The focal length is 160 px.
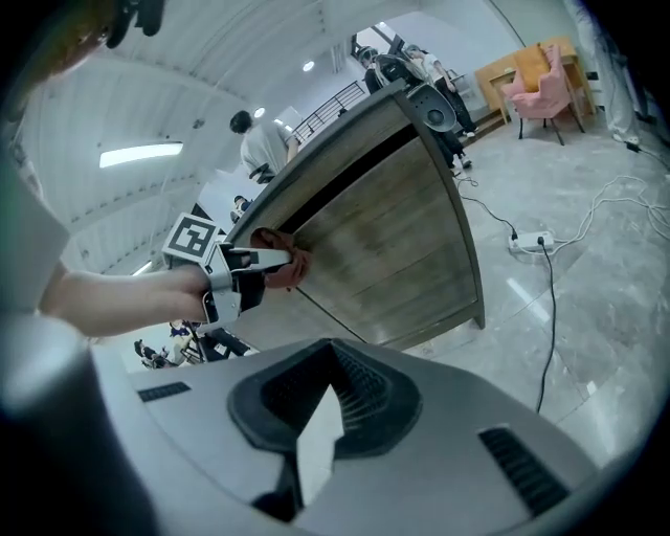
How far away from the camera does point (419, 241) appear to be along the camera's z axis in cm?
28.6

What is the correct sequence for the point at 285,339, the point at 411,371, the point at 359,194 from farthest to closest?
the point at 285,339 → the point at 359,194 → the point at 411,371

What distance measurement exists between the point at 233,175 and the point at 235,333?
3.94 metres

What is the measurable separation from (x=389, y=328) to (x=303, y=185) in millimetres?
432

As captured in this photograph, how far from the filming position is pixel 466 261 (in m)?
0.30

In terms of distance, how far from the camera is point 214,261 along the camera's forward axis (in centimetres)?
17.4

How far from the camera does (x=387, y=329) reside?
0.45 metres

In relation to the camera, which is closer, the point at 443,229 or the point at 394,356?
the point at 394,356

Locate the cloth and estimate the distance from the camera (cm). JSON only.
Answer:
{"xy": [284, 270], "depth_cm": 24.9}

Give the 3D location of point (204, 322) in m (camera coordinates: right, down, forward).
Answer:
(-0.172, 0.075, 0.172)

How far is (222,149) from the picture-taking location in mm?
2483

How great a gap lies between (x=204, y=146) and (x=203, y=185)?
955 mm

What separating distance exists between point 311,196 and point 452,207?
255mm

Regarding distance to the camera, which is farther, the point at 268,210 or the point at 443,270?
the point at 443,270

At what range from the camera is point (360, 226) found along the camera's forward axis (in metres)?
0.28

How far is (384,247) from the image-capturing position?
301 millimetres

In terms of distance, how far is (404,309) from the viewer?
1.291 ft

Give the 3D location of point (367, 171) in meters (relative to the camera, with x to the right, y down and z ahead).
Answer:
(0.053, -0.151, 0.227)
